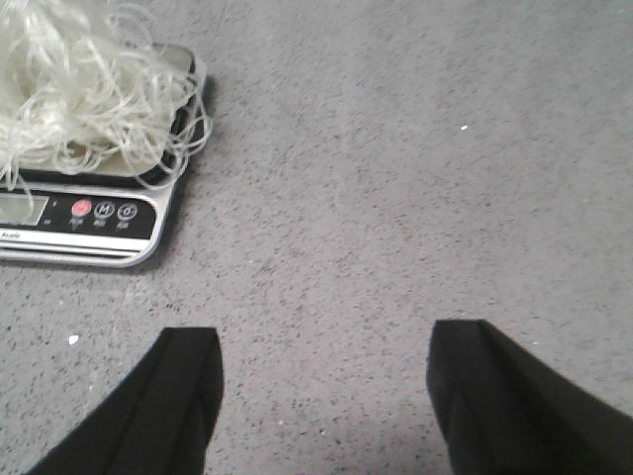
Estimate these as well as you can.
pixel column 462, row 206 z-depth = 35.7 centimetres
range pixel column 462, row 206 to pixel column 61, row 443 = 32.3 centimetres
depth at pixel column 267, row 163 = 37.3 centimetres
